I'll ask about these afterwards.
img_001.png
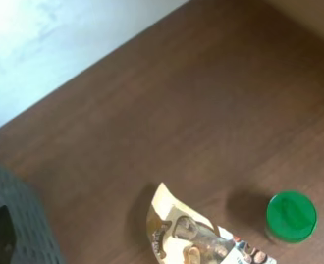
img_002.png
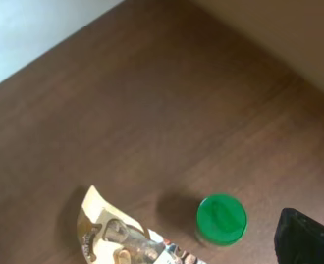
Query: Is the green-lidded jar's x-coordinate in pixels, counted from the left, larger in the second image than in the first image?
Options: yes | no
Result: no
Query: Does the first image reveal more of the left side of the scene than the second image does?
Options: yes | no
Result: yes
